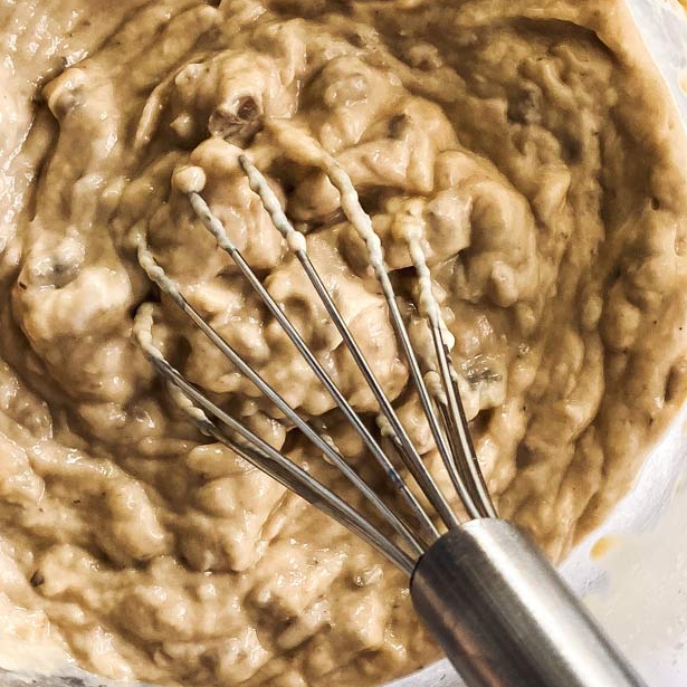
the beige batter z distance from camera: 15.7 inches
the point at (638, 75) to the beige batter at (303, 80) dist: 2.2 inches
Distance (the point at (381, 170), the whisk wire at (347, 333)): 1.3 inches
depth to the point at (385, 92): 15.7 inches
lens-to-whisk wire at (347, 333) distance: 14.7 inches
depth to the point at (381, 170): 15.4 inches
